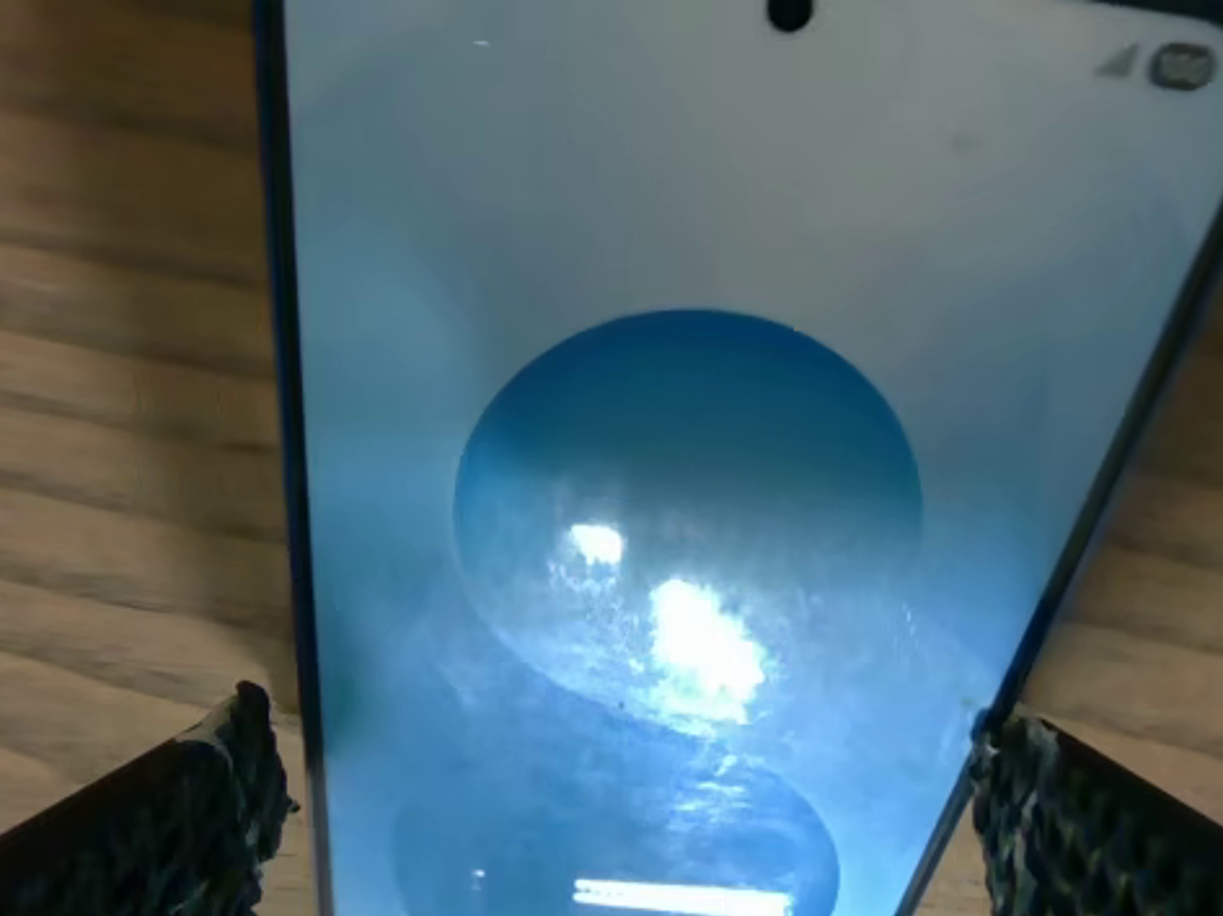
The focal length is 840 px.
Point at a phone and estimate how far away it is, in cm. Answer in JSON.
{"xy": [745, 267], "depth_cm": 7.1}
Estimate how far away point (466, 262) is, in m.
0.07
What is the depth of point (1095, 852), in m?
0.08
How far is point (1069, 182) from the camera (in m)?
0.07
